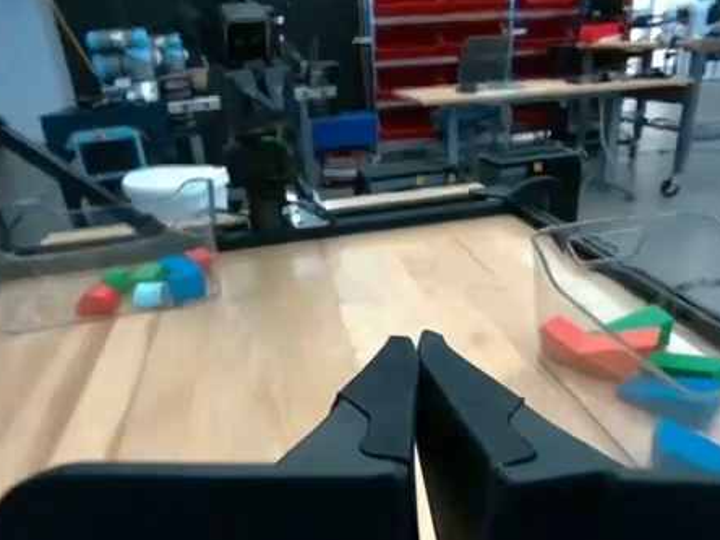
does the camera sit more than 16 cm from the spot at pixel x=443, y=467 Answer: no
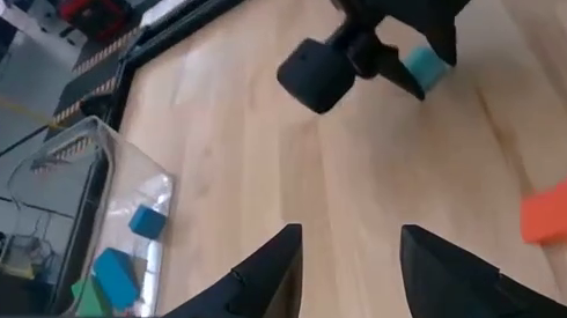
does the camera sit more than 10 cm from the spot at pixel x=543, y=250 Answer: yes
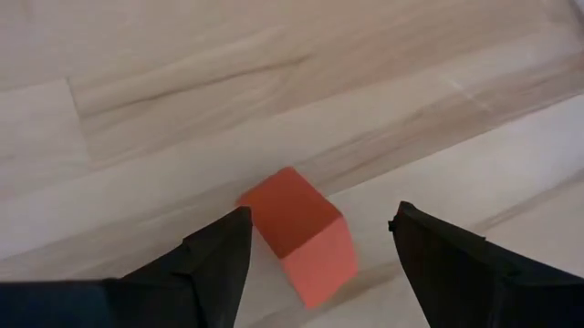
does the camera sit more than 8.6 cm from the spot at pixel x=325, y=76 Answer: yes
